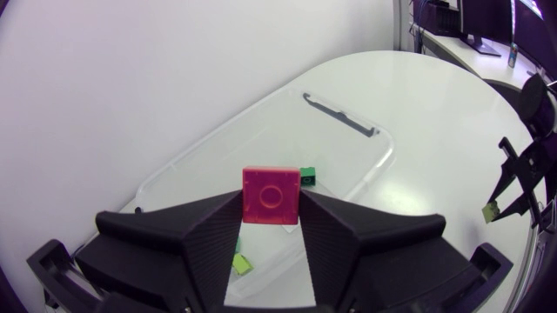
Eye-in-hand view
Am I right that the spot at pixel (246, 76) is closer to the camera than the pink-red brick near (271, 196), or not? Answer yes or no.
No.

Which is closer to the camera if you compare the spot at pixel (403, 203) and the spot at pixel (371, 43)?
spot at pixel (403, 203)

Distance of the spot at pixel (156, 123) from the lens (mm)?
435

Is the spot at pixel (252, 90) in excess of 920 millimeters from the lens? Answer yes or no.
No.

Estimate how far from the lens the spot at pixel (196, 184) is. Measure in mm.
266

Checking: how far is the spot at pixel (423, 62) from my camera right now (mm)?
561

